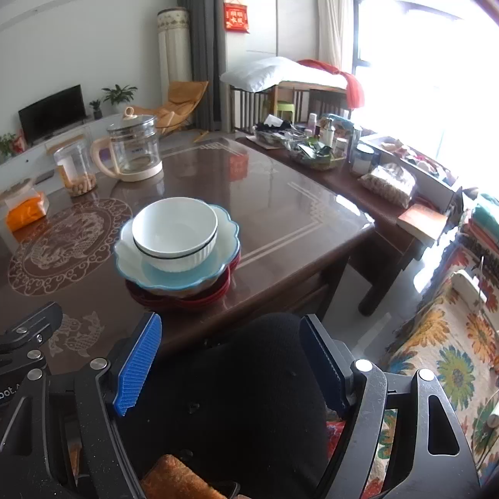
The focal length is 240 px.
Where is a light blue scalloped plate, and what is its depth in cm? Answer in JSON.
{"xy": [180, 285], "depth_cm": 27.7}
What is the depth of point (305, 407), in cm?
20.3
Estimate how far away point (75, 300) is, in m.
0.349
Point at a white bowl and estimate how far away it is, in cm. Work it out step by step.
Pixel: (172, 227)
Edges: (132, 228), (217, 228)
Apparent size = 217 − 132 = 85 px
Actual size ≈ 11.3 cm
Depth = focal length × actual size / apparent size = 240 × 11.3 / 85 = 31.9 cm
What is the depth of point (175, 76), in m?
2.207
